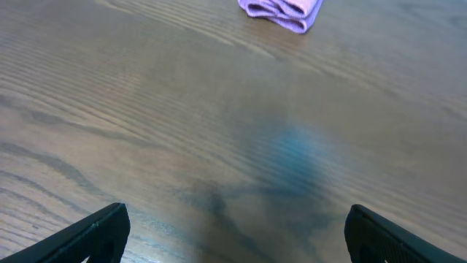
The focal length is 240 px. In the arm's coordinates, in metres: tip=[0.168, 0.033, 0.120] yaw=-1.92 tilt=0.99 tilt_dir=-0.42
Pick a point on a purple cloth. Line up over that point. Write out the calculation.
Purple cloth: at (292, 13)
Going straight down, the gripper lands at: (216, 245)
Offset right in the picture ≈ 0.095 m
Offset up in the picture ≈ 0.305 m
Picture right, in the arm's axes = (cos(yaw), sin(yaw)) = (cos(-1.92), sin(-1.92)) = (-0.342, -0.940)
Picture up, in the arm's axes = (-sin(yaw), cos(yaw)) = (0.940, -0.342)
Move = offset right · picture right + offset up · picture up = 0.095 · (-0.342, -0.940) + 0.305 · (0.940, -0.342) = (0.254, -0.194) m
Goal = tip + move = (0.168, 0.033) + (0.254, -0.194) = (0.422, -0.161) m
Length of the move = √(0.254² + (-0.194)²) = 0.320 m
Lined up to begin with (within 0.02 m)? 0.320 ≥ 0.02, so no
